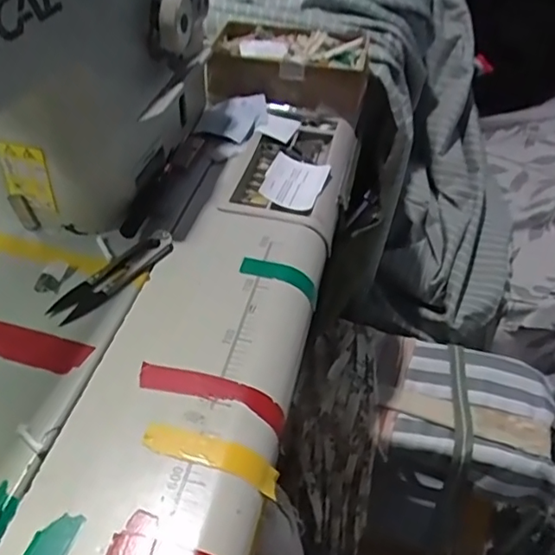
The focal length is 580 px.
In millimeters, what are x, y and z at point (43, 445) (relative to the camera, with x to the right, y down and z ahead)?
(-125, 90, 310)

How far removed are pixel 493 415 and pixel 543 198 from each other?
0.39 metres

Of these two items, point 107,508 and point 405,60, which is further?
point 405,60

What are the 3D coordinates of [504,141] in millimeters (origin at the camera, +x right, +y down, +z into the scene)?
(411, -246, 1050)

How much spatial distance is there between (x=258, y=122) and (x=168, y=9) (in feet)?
0.55

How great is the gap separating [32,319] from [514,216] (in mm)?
778

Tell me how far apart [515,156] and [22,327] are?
2.943ft

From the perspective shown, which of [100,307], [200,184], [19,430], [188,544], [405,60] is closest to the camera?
[188,544]

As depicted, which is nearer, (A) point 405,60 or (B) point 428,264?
(A) point 405,60

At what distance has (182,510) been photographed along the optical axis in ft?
0.94

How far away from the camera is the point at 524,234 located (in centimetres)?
90.0

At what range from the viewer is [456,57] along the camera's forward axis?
849 mm

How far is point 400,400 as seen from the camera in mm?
721

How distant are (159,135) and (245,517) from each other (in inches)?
12.09

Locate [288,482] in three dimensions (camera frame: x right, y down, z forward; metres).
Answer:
(0.013, 0.255, 0.720)

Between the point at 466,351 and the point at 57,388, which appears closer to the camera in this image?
the point at 57,388

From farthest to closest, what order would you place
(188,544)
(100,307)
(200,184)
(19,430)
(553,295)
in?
(553,295)
(200,184)
(100,307)
(19,430)
(188,544)

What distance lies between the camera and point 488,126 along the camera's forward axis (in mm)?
1093

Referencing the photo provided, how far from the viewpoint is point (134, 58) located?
0.41 m

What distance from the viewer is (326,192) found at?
49.2 cm

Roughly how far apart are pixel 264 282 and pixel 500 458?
42.7 centimetres

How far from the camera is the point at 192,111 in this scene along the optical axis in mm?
531

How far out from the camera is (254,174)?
53.1 cm
